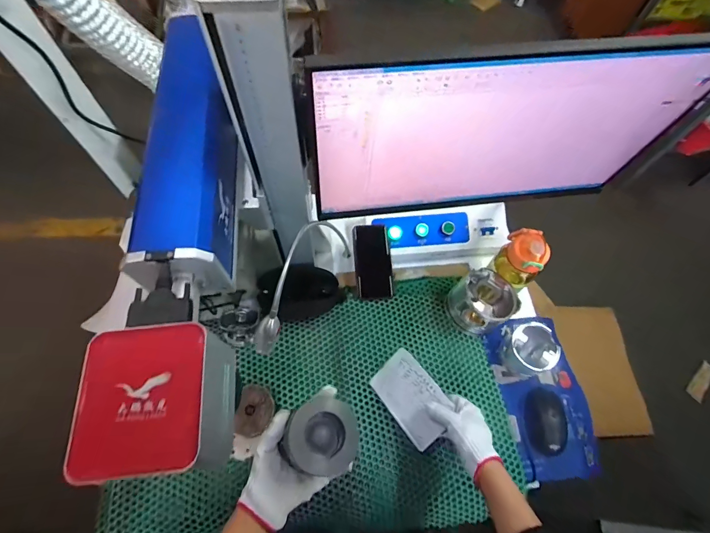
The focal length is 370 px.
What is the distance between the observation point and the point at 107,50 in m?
0.586

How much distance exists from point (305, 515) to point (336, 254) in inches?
19.85

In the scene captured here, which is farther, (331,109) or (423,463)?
(423,463)

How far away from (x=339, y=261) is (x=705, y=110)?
5.486 ft

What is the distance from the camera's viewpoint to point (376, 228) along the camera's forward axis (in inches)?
32.22

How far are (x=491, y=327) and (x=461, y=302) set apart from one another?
100 millimetres

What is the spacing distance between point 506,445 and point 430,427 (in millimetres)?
174

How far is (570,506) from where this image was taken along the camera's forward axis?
76.6 centimetres

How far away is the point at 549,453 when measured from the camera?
680 mm

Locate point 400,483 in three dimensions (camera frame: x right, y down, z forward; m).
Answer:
(0.079, 0.378, 0.641)

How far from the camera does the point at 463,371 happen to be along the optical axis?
73.1 centimetres

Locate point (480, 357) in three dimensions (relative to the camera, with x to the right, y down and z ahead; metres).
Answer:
(0.255, 0.184, 0.747)

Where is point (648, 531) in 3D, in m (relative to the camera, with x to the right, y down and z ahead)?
(0.514, 0.465, 0.646)

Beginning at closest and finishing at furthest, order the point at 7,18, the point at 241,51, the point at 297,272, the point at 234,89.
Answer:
the point at 241,51 < the point at 234,89 < the point at 7,18 < the point at 297,272

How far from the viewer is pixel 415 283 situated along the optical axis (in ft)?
2.658

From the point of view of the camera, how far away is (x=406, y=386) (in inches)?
26.14

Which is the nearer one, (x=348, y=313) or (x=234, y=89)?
(x=234, y=89)

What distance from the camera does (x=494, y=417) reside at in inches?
27.46

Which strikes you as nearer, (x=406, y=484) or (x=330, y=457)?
(x=330, y=457)

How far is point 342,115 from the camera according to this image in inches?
16.00

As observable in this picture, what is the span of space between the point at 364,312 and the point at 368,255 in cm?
12.7

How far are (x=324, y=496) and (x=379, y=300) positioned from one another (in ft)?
1.212

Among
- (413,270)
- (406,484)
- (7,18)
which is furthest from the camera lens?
(413,270)
